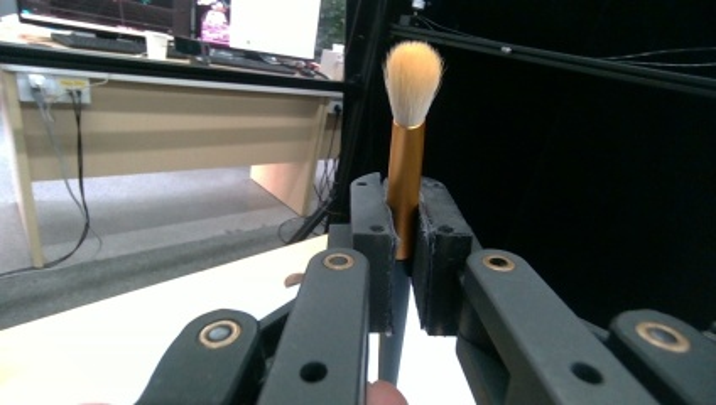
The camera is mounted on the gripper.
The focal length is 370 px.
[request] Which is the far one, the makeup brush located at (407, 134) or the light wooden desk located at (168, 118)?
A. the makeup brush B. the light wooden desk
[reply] B.
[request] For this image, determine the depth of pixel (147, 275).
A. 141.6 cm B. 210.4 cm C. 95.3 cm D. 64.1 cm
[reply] A.
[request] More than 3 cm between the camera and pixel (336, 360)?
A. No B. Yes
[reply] B.
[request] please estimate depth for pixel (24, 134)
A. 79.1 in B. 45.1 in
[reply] B.
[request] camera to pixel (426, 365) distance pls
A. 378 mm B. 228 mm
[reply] A.
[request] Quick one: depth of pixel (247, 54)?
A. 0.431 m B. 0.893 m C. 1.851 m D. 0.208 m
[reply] C.
